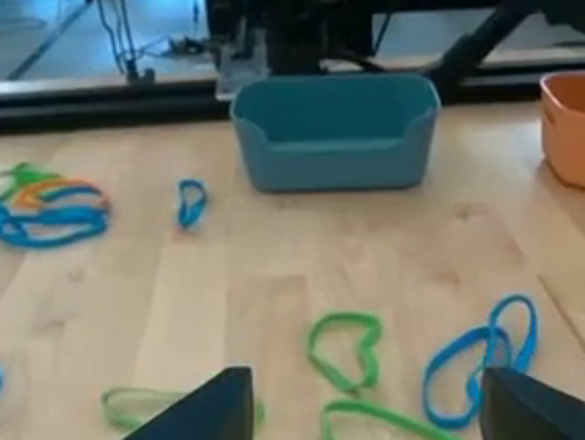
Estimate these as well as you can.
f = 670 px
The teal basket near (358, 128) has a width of 5.6 inches.
